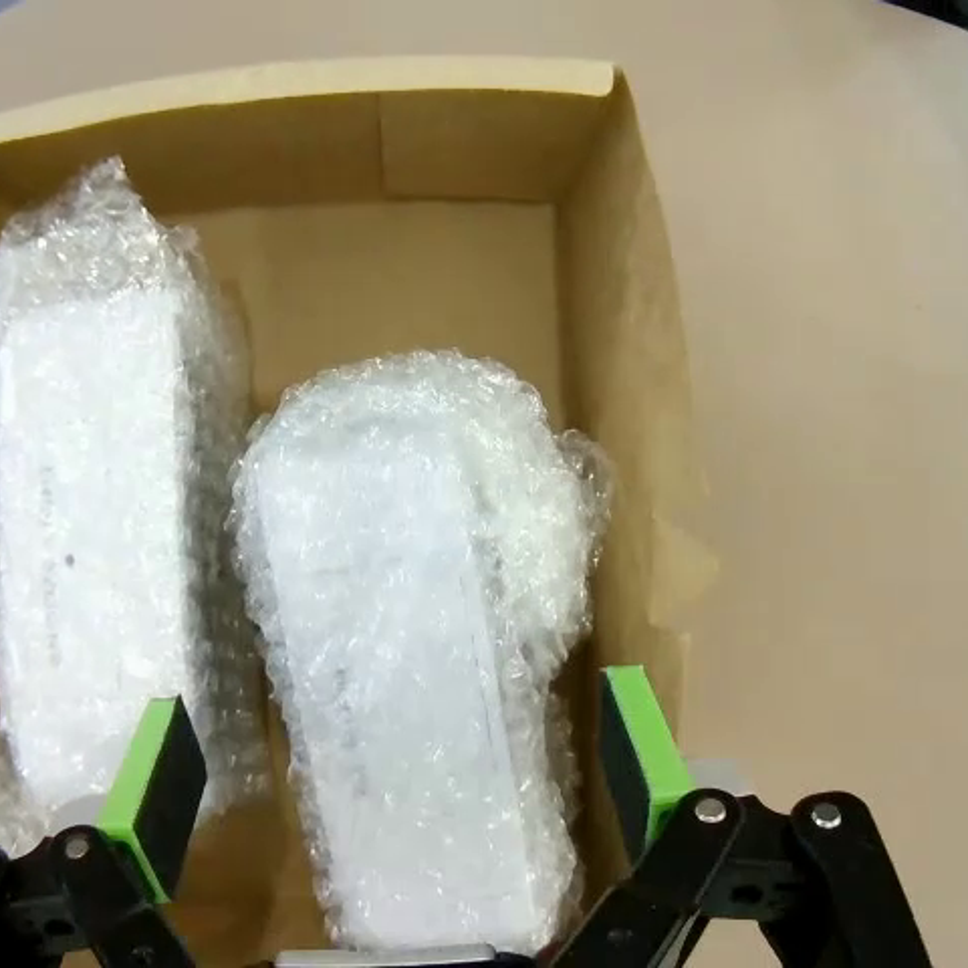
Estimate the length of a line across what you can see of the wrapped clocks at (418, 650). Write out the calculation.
True size: about 6.9 cm
Opposite edges: (261, 646), (570, 654)
Apparent size = sqrt((570 - 261)^2 + (654 - 646)^2) = 309 px
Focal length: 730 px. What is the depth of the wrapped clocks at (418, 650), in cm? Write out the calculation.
Depth = focal length * true size / apparent size = 730 * 6.9 / 309 = 16.3 cm
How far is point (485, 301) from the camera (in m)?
0.237
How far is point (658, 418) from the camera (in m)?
0.161
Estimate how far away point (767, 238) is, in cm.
23.6
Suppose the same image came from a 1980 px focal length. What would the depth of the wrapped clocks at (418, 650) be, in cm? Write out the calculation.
Depth = focal length * true size / apparent size = 1980 * 6.9 / 309 = 44.2 cm
